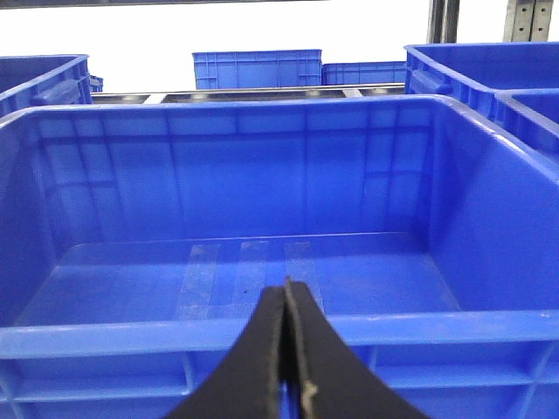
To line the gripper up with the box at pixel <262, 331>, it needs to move 0.5 cm left.
